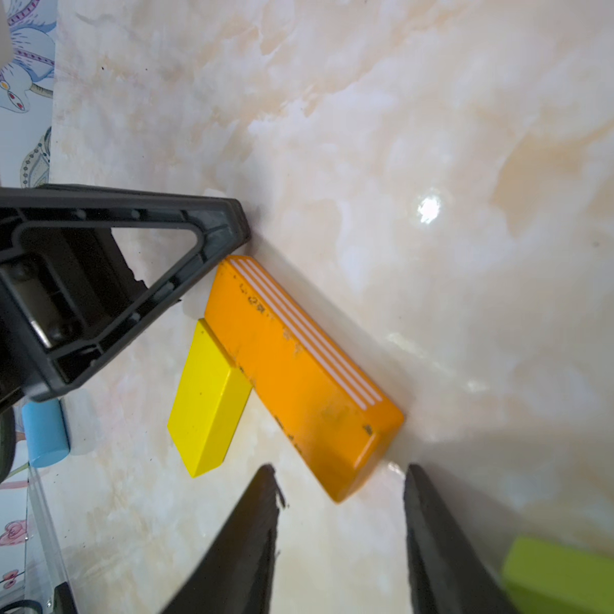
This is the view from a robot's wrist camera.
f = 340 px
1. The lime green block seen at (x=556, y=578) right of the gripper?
Yep
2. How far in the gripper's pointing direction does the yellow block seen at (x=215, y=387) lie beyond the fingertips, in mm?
44
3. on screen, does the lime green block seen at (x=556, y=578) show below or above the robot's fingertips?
Below
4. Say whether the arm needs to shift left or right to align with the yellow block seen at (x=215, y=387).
left
